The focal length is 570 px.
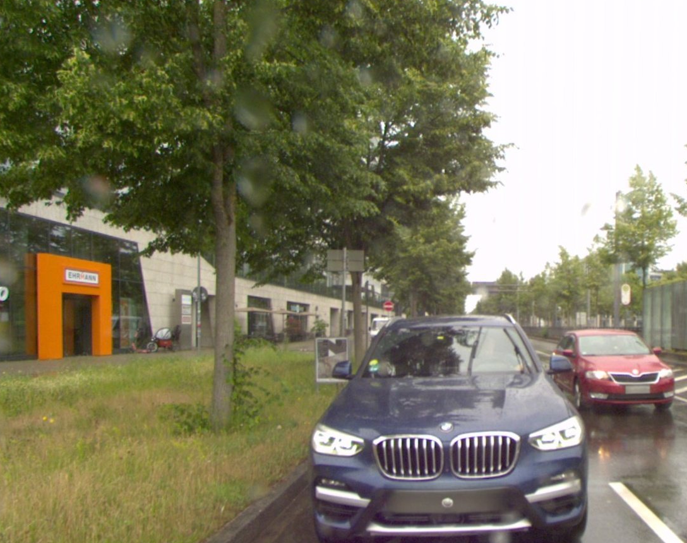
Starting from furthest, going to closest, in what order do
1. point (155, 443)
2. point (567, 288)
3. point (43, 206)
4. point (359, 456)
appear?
point (567, 288) > point (43, 206) > point (155, 443) > point (359, 456)

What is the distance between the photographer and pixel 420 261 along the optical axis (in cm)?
3391

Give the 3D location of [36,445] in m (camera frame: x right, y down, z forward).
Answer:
(-3.59, 2.17, 7.82)

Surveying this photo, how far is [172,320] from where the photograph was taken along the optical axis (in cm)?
3446

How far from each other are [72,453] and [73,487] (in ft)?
6.27

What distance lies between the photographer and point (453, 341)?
512cm

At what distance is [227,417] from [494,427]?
15.5 feet

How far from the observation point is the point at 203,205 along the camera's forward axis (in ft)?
24.5

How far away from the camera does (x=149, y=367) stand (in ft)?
58.7

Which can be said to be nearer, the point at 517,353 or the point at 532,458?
the point at 532,458

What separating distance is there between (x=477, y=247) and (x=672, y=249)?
1355 centimetres

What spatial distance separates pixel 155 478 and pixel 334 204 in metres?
5.98

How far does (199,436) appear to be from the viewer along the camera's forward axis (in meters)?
7.51

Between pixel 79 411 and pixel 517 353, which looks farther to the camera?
pixel 79 411

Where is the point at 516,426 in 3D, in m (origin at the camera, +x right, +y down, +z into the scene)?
(1.12, 0.98, 3.45)

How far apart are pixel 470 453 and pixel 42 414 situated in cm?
794

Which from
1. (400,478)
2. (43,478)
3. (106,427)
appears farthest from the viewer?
(106,427)

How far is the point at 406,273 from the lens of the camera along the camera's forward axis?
38110 millimetres

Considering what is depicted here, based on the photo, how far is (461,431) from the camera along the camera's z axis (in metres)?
3.43

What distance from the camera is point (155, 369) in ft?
53.5

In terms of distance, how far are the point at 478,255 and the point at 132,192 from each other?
98.2 ft

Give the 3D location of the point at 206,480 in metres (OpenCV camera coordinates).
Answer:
(-1.17, 1.91, 5.44)

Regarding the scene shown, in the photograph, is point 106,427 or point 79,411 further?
point 79,411
